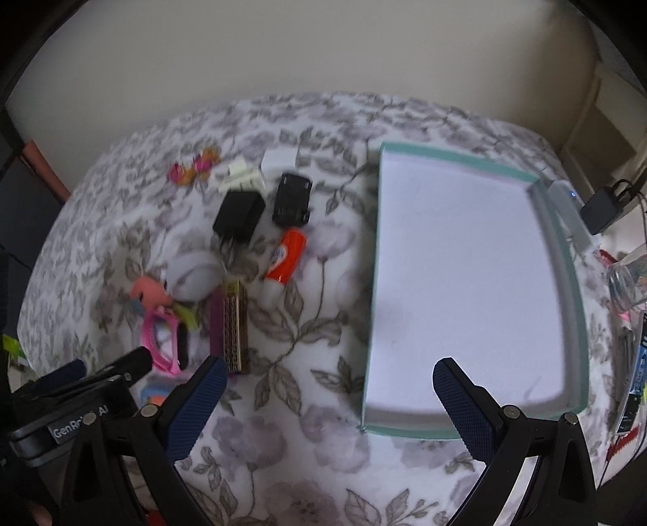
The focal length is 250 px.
What's farther from the viewpoint: the small black toy car or the gold-patterned bar? Tell me briefly.
The small black toy car.
will need to grip the small black toy car, how wide is it
(Unit: metres) Tell me briefly.
Around 0.035 m, I'd say.
What's the z-distance of the grey-and-white floral cloth from the camera in metres? Tell me briefly.
0.169 m or so.
Give the depth of the orange-and-white tube relative to the camera. (Unit: metres) Tell me briefly.
About 0.212 m.
Tell me how far it is between the gold-patterned bar seen at (x=237, y=328) and the orange-and-white tube seen at (x=287, y=255). (Unit: metres) Answer in a sentence.
I'd say 0.075 m.
